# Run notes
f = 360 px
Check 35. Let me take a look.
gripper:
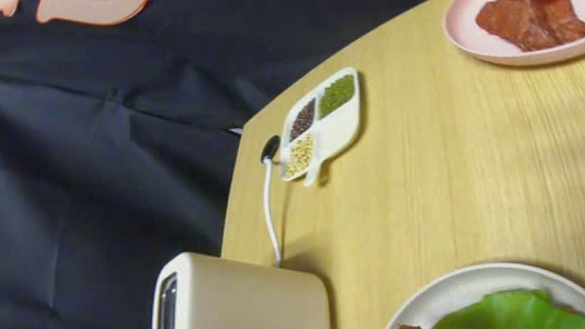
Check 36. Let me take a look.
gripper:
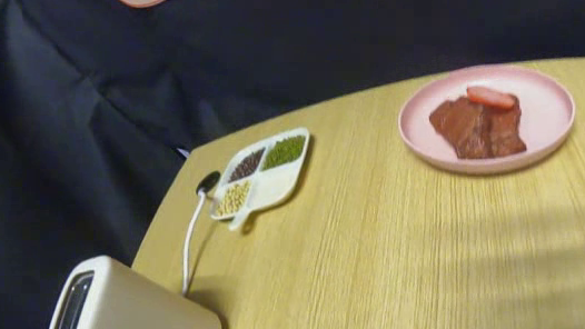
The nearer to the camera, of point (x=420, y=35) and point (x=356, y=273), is point (x=356, y=273).
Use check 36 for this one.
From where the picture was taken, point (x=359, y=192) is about 40.7 cm away.
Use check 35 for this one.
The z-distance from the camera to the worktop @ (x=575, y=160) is 20.6 cm.
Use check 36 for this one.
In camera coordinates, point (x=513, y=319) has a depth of 20.5 cm.
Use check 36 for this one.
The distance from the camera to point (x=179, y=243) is 56.0 cm.
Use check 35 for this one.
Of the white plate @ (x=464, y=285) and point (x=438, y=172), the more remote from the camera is point (x=438, y=172).
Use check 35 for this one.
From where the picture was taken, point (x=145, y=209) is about 96.2 cm away.
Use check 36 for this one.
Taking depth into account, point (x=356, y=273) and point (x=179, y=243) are 34.1 cm apart.
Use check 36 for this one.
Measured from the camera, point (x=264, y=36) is 69.7 cm away.
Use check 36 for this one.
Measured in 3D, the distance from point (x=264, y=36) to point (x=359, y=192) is 46.7 cm.
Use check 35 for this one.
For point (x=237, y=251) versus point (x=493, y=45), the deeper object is point (x=237, y=251).
